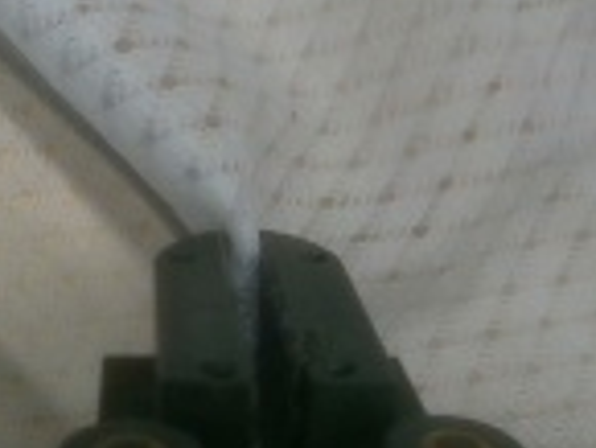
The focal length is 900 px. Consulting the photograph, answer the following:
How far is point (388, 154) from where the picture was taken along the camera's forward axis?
130 mm

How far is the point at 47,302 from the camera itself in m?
0.105

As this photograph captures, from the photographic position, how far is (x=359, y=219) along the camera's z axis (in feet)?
0.382

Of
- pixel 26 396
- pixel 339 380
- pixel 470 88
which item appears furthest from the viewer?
pixel 470 88

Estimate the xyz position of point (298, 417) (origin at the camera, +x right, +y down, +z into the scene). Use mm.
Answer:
(0, 17, 77)

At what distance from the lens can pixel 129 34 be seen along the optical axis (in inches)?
3.93

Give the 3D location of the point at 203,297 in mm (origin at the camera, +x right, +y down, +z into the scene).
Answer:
(-10, 7, 88)

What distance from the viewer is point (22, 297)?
104 mm

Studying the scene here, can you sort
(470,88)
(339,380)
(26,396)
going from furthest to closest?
(470,88)
(26,396)
(339,380)

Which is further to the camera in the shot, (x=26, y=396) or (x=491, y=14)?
(x=491, y=14)

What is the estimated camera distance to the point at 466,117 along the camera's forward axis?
0.140 m

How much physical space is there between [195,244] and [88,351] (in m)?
0.020

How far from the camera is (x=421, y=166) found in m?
0.136

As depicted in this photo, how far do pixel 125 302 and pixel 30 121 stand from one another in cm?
2.5

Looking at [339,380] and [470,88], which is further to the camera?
[470,88]

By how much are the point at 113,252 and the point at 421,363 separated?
4.3 cm

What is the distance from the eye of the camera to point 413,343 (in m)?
0.120

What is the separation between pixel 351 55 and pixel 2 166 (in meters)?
0.056

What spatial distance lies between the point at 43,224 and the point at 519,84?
7.7 centimetres

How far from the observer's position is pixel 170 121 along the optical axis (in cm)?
9.7

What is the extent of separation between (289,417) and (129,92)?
4.0 cm

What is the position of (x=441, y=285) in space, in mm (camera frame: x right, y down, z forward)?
(20, 9, 131)

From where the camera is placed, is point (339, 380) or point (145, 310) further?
point (145, 310)
